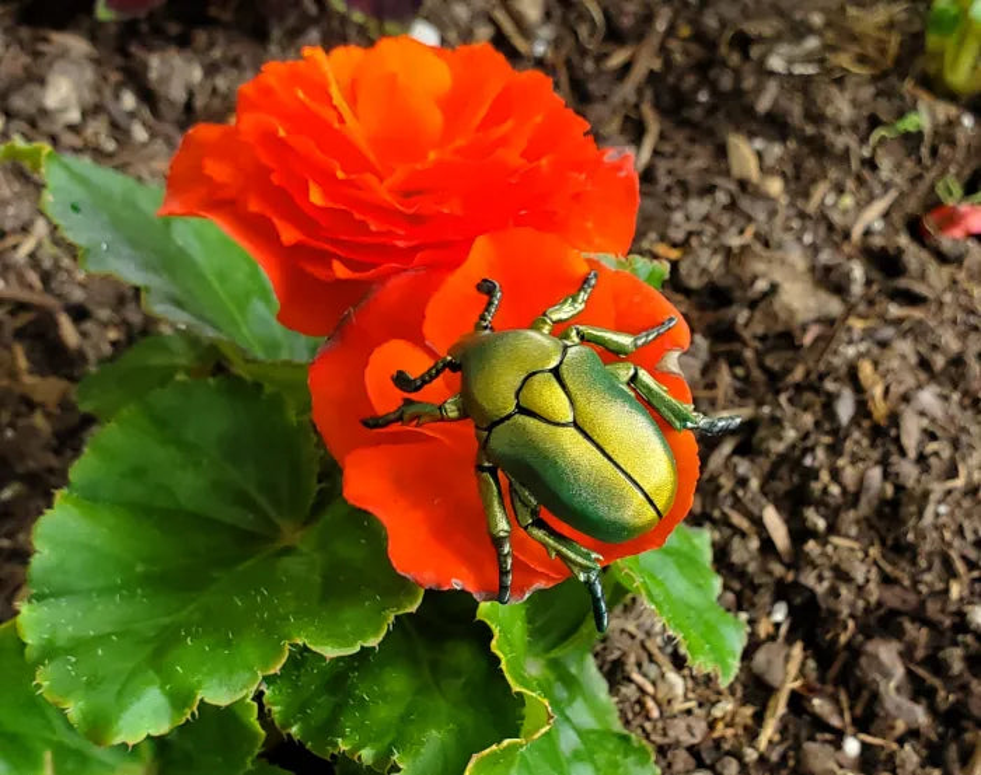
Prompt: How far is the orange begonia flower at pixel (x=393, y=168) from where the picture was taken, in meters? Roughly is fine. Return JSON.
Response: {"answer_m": 0.22}

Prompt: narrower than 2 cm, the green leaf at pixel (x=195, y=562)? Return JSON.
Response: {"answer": false}

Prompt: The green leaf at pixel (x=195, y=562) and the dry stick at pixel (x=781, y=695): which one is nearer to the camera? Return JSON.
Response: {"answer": "green leaf"}

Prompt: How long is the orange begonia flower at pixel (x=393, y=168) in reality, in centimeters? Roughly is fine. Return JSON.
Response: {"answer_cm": 6}

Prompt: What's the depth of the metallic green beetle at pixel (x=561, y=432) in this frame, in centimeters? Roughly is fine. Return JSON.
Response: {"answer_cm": 20}

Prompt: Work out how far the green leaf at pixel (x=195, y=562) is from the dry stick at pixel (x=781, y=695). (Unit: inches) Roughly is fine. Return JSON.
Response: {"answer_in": 4}

